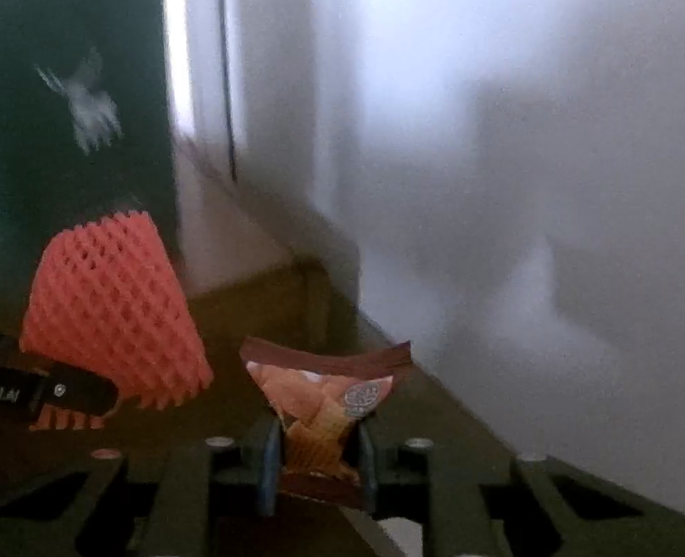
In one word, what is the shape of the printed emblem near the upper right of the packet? Oval
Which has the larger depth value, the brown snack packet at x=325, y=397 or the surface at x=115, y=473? I'd go with the brown snack packet at x=325, y=397.
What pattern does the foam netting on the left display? It displays an open, diamond-like mesh pattern.
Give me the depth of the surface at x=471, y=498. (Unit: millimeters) I'd estimate 76 mm.
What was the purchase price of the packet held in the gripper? The photo cannot show that.
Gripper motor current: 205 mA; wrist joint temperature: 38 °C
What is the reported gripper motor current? It is 205 mA.
